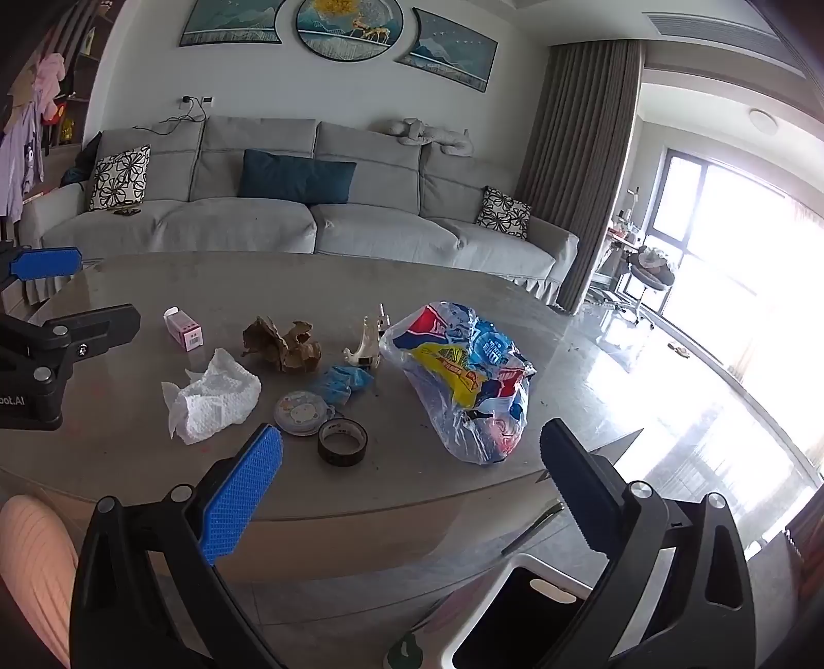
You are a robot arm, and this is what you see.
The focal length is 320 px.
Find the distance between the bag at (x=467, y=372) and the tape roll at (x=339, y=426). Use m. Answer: 0.137 m
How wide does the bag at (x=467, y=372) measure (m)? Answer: 0.121 m
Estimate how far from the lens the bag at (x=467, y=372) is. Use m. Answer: 0.301 m
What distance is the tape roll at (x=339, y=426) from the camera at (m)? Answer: 0.302 m
